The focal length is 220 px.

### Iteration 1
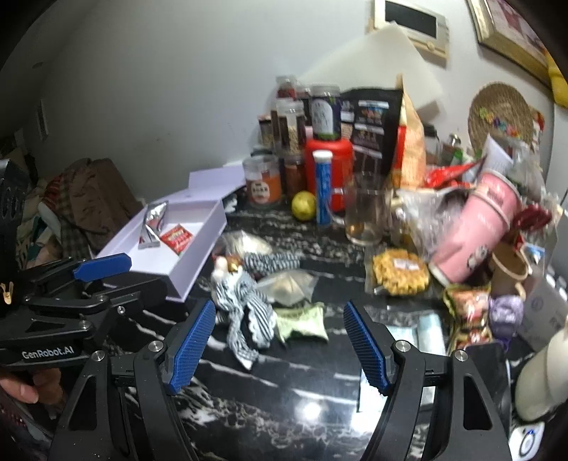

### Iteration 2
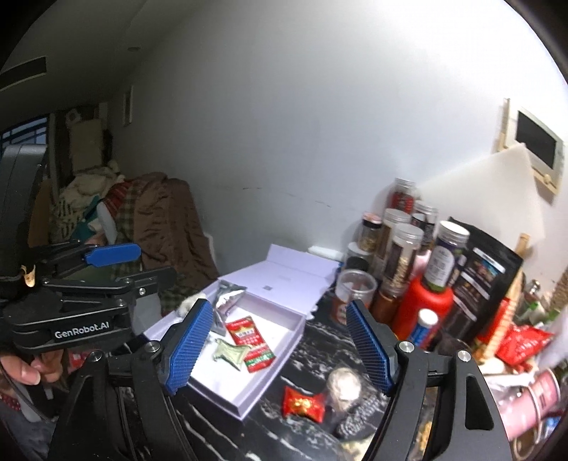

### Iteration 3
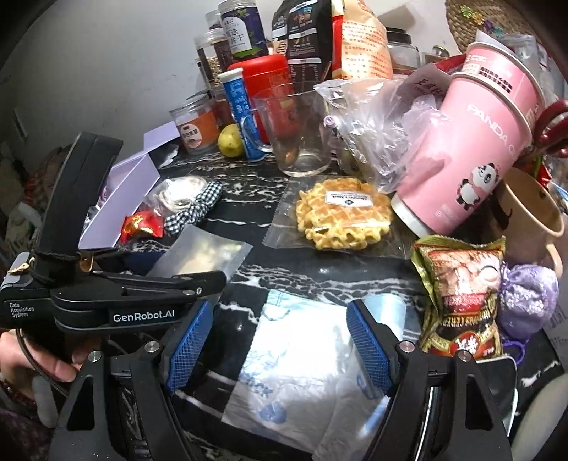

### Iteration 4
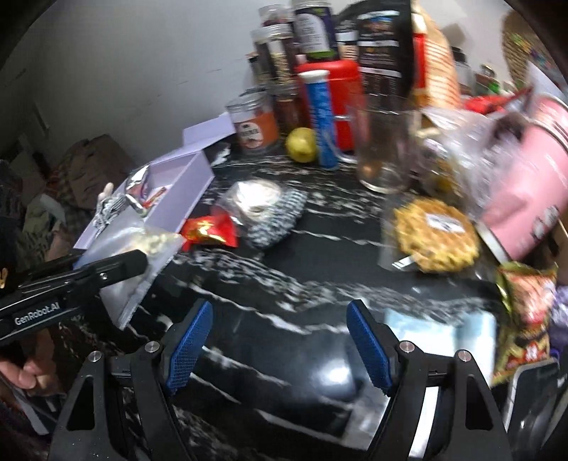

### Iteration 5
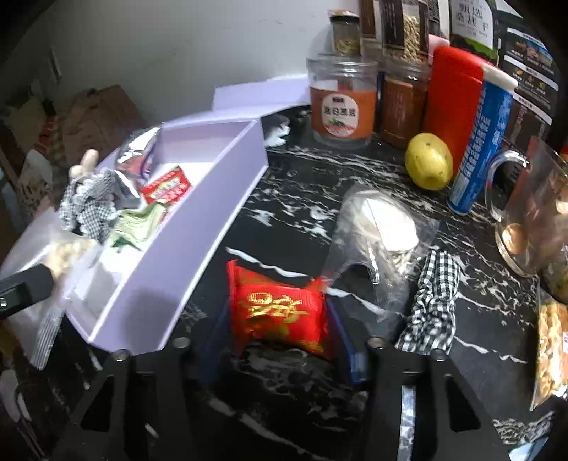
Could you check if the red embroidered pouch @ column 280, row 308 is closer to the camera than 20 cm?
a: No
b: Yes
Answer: b
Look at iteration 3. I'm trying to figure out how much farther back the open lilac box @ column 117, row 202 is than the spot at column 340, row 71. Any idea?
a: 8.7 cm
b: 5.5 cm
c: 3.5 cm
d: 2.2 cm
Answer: a
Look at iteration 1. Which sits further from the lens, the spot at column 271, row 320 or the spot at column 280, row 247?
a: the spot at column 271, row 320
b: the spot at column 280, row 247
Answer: b
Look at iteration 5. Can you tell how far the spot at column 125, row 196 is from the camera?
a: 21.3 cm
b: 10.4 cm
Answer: a
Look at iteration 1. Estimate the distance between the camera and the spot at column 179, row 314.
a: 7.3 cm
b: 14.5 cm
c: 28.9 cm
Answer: c
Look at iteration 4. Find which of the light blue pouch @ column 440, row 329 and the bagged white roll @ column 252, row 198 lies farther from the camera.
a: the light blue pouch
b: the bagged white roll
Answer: b
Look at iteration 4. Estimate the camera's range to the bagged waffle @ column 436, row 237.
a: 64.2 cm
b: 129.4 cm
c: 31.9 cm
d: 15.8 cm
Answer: d
